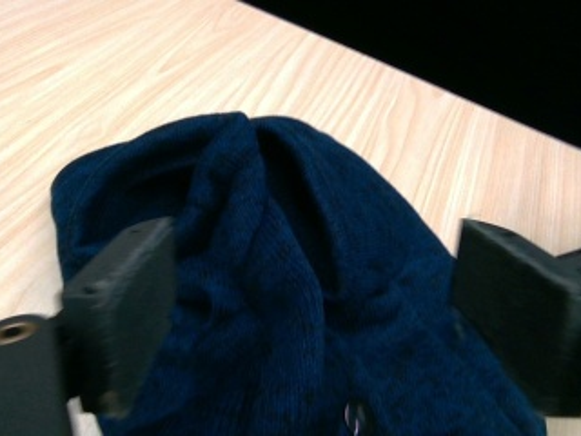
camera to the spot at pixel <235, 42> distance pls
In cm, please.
It's roughly 32.2 centimeters from the lens.
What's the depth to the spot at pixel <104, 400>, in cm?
6.6 centimeters from the camera.
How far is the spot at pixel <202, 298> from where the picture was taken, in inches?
Close to 5.4 inches.
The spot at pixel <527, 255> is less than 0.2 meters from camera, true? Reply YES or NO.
YES.
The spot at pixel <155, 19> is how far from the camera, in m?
That's 0.320 meters.
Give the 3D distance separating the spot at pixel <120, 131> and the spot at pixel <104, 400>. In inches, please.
Around 8.2 inches, point to point.
